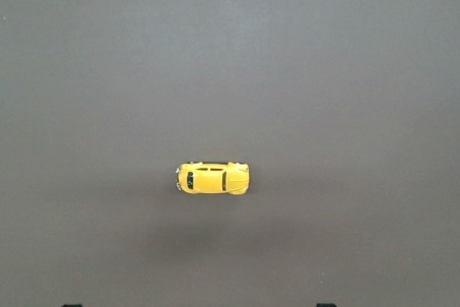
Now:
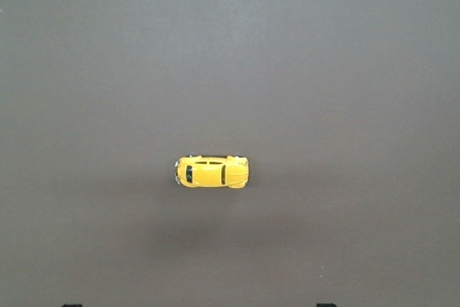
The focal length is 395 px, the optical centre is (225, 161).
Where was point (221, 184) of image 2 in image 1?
[222, 190]
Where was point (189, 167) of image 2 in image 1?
[190, 173]
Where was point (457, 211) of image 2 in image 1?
[456, 218]
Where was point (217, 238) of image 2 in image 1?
[218, 244]
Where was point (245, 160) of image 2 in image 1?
[245, 166]
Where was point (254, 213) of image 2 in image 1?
[255, 219]
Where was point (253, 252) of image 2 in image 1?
[253, 258]
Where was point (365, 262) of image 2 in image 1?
[365, 268]
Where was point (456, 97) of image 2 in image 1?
[455, 104]
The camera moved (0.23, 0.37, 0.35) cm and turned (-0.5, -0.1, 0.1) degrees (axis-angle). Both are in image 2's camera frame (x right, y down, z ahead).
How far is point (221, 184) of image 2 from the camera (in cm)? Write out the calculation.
In image 1: (222, 190)
Lens distortion: small
Without the rotation = (222, 190) rotated by (0.5, 0.1, -0.1) degrees = (223, 187)
Disparity in y = 187 - 184 = 3 px, too small to triangulate
Estimated depth ≈ 57.4 cm
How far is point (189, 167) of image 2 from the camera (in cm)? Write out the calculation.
In image 1: (190, 173)
Lens distortion: small
Without the rotation = (190, 173) rotated by (0.5, 0.1, -0.1) degrees = (191, 170)
Disparity in y = 170 - 167 = 3 px, too small to triangulate
Estimated depth ≈ 57.1 cm
